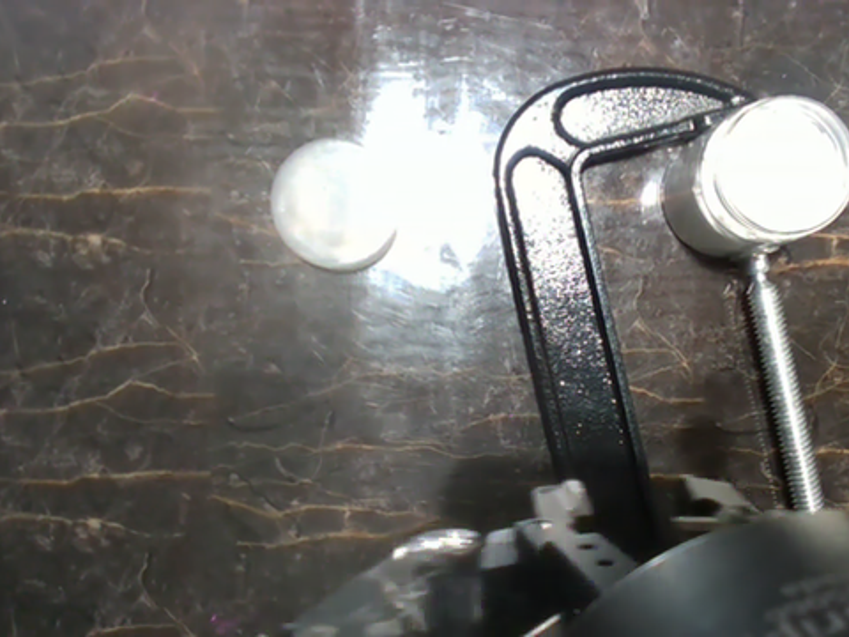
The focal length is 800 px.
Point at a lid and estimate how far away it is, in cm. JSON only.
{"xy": [333, 204], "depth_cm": 40.2}
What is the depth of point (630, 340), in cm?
42.6
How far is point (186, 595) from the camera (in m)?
0.420
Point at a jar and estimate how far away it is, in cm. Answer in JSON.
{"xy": [761, 174], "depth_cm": 35.3}
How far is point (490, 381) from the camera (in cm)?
42.5
